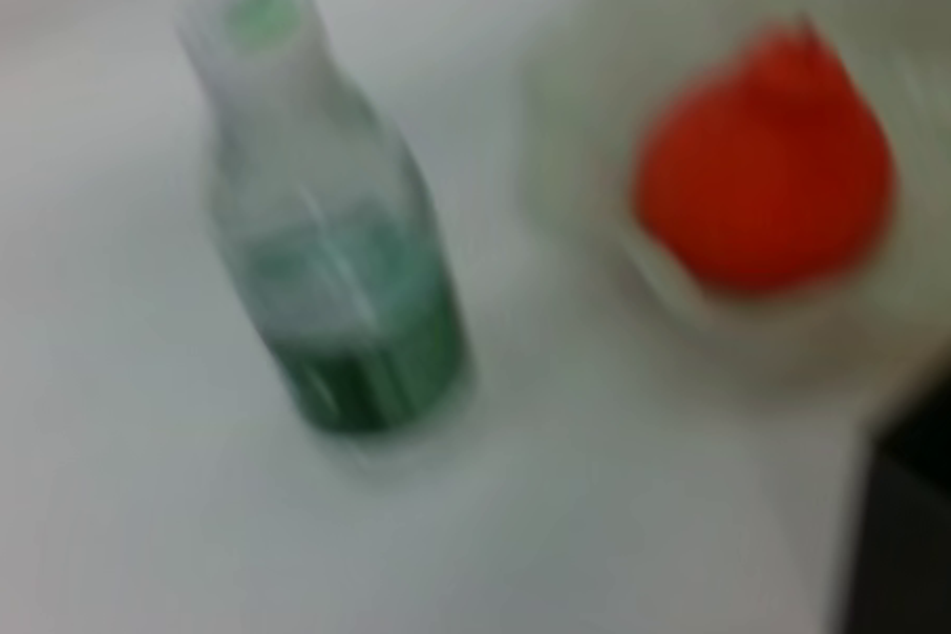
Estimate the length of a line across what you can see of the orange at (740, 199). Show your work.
True size ~ 7.5 cm
Opposite edges: (670, 252), (866, 107)
Apparent size = sqrt((866 - 670)**2 + (252 - 107)**2) = 244 px
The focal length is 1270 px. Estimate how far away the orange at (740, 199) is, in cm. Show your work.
Distance = focal length * true size / apparent size = 1270 * 7.5 / 244 = 39.0 cm
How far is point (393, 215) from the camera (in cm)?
33.6
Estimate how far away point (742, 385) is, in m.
0.40
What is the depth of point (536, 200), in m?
0.46
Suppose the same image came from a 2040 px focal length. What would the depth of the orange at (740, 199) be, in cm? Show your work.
Distance = focal length * true size / apparent size = 2040 * 7.5 / 244 = 62.7 cm
